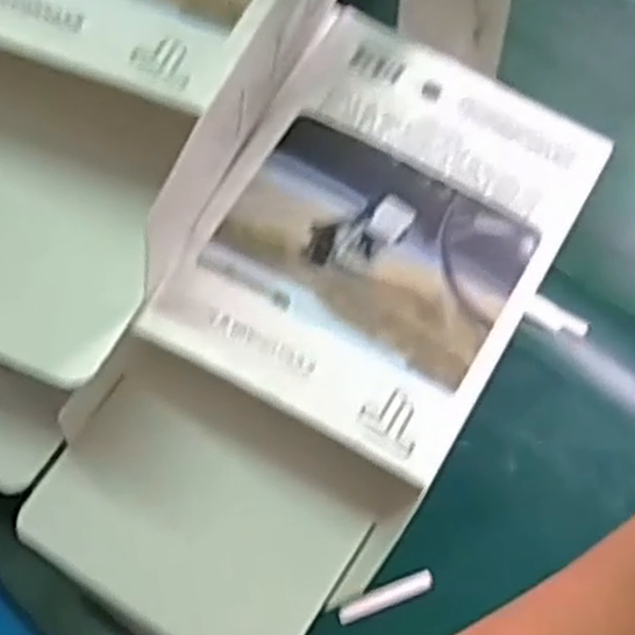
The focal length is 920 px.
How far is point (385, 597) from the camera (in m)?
0.436
